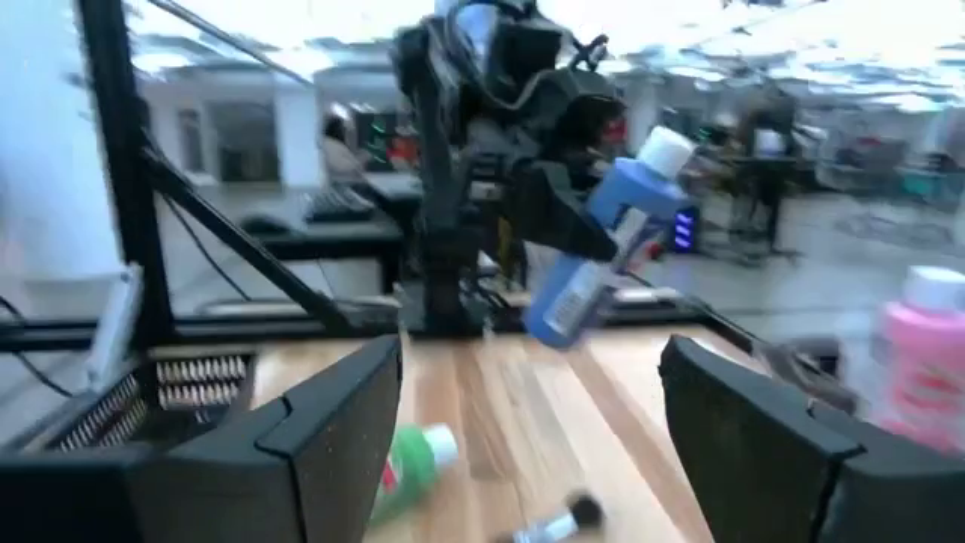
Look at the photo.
Input: A person facing the same way as the camera: which side of the white cap at (665, 151) is the pink bottle at (923, 409) on for them, left or right?
Output: right
Input: Suppose the picture is shown in a mirror. Does the pink bottle at (923, 409) then appear on the right?
Output: no
Input: Putting the green bottle at (424, 451) and the white cap at (665, 151) in a lunchbox without changing their sideways order in the image, on which side does the green bottle at (424, 451) end up: left or right?
Output: left
